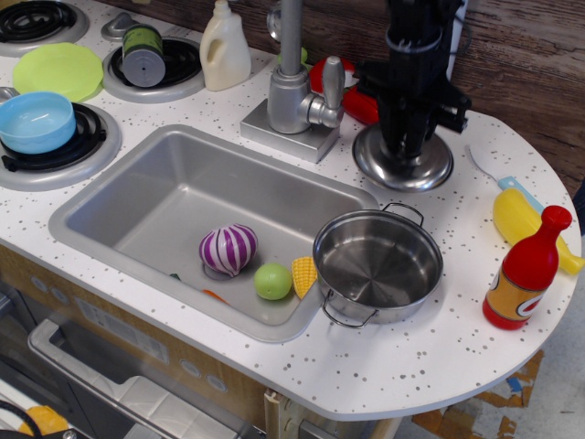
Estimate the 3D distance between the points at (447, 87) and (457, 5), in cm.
6.3
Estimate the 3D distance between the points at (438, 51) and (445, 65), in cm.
2.8
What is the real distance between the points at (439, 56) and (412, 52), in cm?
4.0
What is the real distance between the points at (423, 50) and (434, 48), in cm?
0.9
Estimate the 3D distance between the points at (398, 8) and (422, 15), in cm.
1.8
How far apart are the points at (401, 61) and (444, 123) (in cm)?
6.2
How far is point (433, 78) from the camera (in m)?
0.44
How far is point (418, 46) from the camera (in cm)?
39.5
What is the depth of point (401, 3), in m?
0.38
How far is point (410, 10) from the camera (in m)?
0.38
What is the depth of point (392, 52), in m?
0.41
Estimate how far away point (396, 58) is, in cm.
41.7
